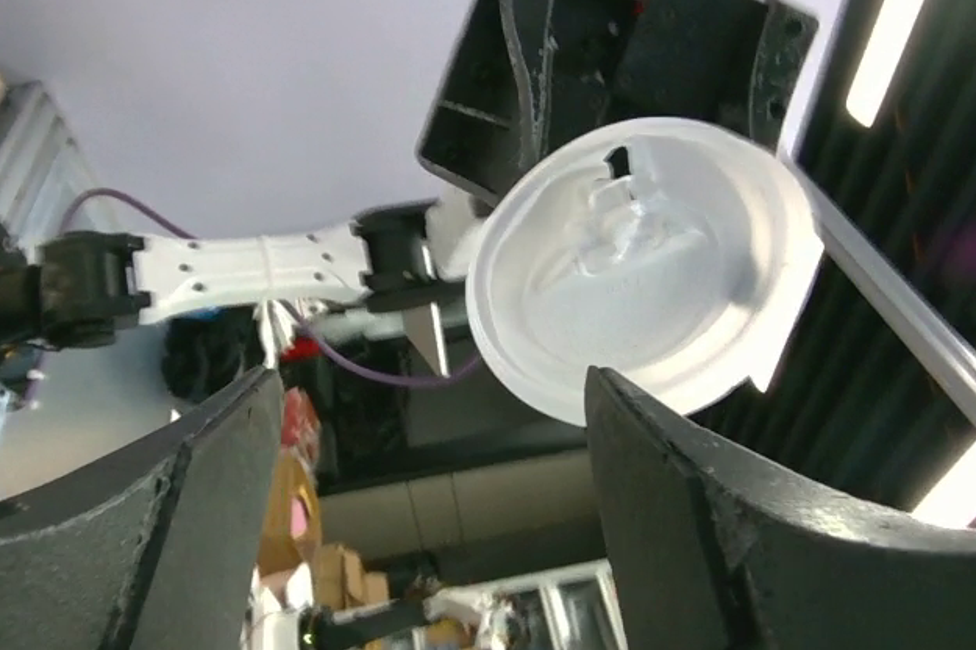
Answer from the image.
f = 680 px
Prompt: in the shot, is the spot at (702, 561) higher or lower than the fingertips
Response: In the shot, the spot at (702, 561) appears lower than the fingertips.

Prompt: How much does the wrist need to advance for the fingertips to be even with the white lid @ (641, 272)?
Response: Still 0.047 metres.

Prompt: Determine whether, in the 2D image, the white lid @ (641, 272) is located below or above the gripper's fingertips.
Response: The white lid @ (641, 272) appears above the gripper's fingertips in the 2D image.

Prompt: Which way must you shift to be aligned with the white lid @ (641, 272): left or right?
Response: From what I can see, right.

